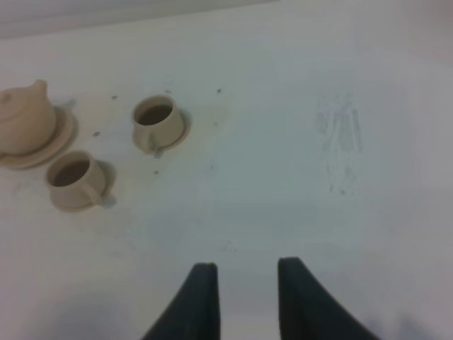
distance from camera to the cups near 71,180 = 49 centimetres
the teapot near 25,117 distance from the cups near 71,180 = 11 centimetres
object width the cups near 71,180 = 6 centimetres
